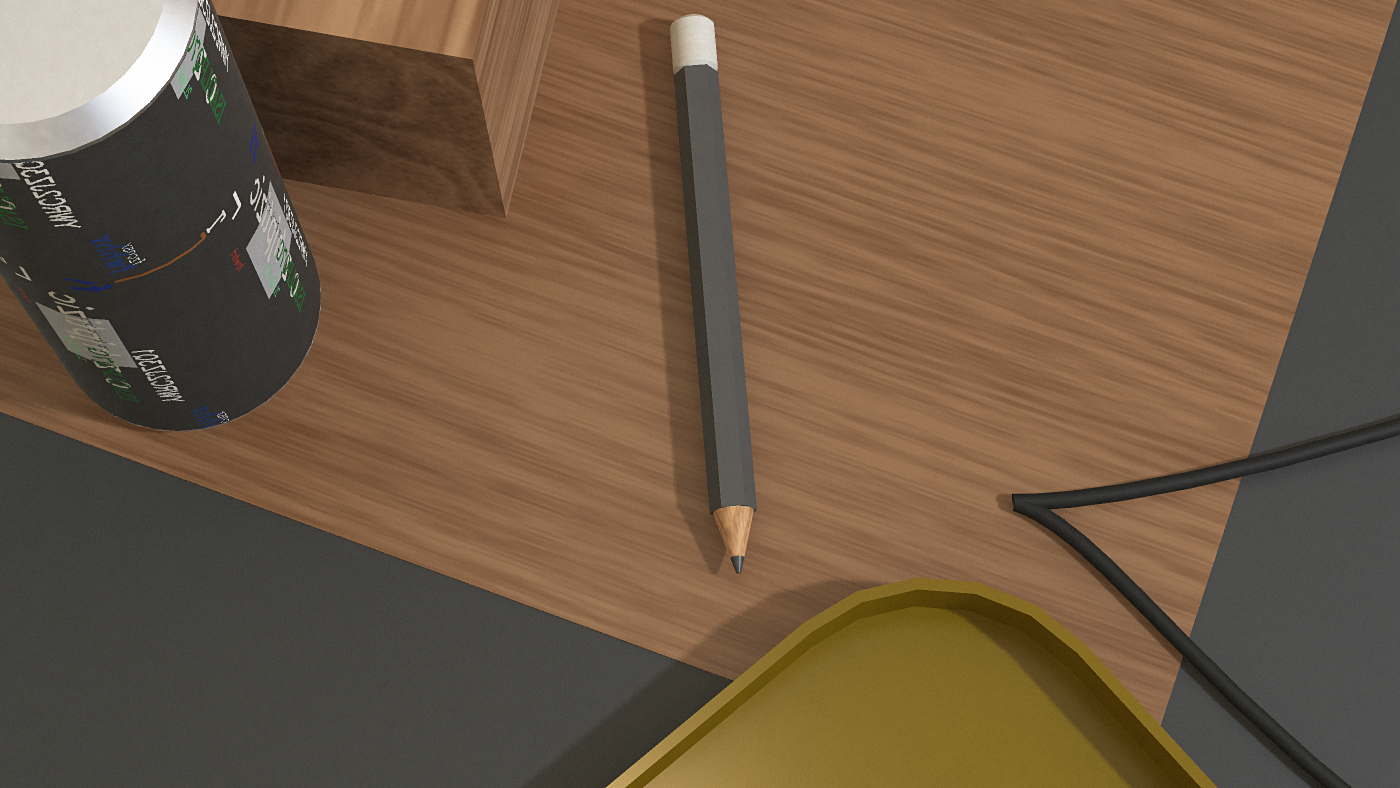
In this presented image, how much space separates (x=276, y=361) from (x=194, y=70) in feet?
0.35

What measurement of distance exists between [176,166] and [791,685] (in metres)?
0.16

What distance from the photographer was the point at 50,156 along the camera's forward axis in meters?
0.40

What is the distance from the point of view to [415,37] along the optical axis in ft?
1.53

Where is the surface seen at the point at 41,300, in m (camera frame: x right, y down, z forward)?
(-0.114, -0.016, 0.455)

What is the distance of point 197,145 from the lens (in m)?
0.42

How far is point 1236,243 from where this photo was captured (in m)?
0.53

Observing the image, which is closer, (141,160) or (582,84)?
(141,160)

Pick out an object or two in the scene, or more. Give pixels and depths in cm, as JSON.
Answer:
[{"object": "pencil", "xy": [713, 283], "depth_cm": 51.7}]

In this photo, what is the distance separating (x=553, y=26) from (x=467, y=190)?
0.05 metres

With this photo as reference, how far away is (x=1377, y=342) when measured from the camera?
1.708 feet

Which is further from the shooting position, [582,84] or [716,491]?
[582,84]

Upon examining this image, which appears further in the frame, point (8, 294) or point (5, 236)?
point (8, 294)

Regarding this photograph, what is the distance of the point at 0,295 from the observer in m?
0.53

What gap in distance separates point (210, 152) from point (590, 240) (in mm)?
119

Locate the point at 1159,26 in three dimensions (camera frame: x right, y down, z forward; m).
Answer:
(0.095, -0.076, 0.544)

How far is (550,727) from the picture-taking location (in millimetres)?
497

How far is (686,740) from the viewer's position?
48.3 cm
